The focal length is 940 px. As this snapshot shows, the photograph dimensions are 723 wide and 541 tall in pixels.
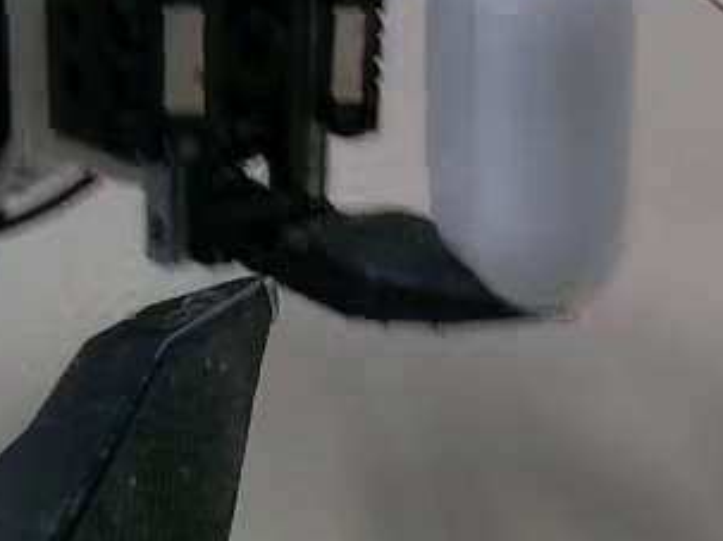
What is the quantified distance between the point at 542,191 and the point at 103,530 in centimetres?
6.2

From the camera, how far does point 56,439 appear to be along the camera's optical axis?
0.071 meters

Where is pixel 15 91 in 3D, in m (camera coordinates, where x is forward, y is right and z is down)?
(0.173, -0.060, -0.032)

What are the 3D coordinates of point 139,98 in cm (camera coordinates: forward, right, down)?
(16.8, -3.8, -3.0)

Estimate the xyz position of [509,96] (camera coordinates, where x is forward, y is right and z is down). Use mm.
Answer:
(105, 17, -20)

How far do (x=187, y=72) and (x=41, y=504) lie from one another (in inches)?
4.40

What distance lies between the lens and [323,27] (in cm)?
18.0

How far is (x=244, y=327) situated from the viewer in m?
0.099

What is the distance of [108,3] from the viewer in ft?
0.541

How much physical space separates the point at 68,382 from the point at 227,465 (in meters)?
0.021

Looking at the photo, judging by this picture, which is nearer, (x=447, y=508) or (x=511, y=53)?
(x=511, y=53)

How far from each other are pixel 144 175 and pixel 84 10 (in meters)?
0.030

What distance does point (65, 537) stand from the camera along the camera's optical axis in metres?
0.063

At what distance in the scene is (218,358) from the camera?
9.0cm

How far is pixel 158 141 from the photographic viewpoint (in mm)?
168

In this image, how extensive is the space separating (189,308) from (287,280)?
82 mm

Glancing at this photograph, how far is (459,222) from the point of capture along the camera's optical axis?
11.8 centimetres

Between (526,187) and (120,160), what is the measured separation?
3.67 inches

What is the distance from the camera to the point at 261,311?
104mm
